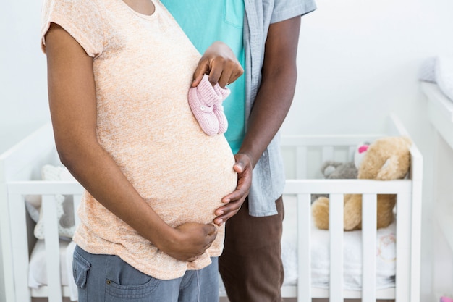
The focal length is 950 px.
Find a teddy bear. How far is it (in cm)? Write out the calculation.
Position in the image: (371, 168)
Edge pixels: (327, 229), (409, 139)
Size in pixels = √((409 − 327)² + (229 − 139)²) = 122 px
Physical size ≈ 34.0 cm
Distance = focal length × physical size ÷ size in pixels = 950 × 34.0 ÷ 122 = 264.8 cm
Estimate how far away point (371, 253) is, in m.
2.565
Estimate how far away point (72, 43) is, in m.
1.600
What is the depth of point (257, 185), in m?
2.088
